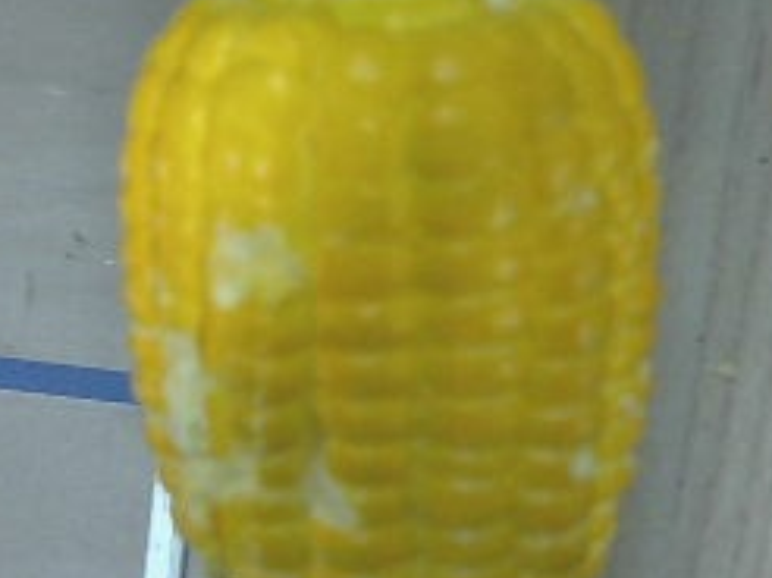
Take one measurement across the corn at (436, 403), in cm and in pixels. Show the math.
Real size ≈ 4.6 cm
Opposite edges: (139, 403), (648, 403)
Apparent size = 648 - 139 = 509 px
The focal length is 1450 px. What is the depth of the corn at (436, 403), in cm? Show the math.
Depth = focal length × real size / apparent size = 1450 × 4.6 / 509 = 13.1 cm
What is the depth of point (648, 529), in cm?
34.6
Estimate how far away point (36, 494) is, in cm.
45.0
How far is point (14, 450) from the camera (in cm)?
44.7
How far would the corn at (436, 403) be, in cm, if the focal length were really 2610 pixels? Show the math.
Depth = focal length × real size / apparent size = 2610 × 4.6 / 509 = 23.6 cm
